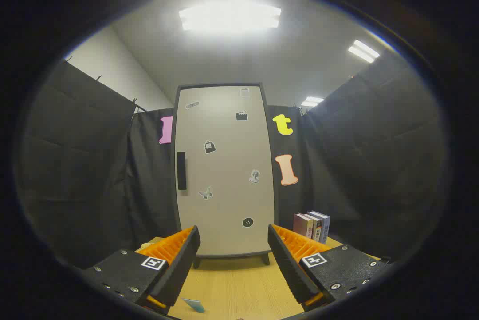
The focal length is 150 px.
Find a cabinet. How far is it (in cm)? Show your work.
Pixel: (223, 169)
Edges: (175, 176), (272, 168)
Size in pixels = sqrt((272 - 175)^2 + (176 - 168)^2) = 97 px
True size ≈ 35.2 cm
Distance from the camera = focal length * true size / size in pixels = 150 * 35.2 / 97 = 54.4 cm
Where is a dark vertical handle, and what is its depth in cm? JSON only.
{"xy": [181, 170], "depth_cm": 48.7}
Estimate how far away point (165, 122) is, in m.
1.327
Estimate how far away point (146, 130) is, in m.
1.275
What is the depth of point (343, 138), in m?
0.792
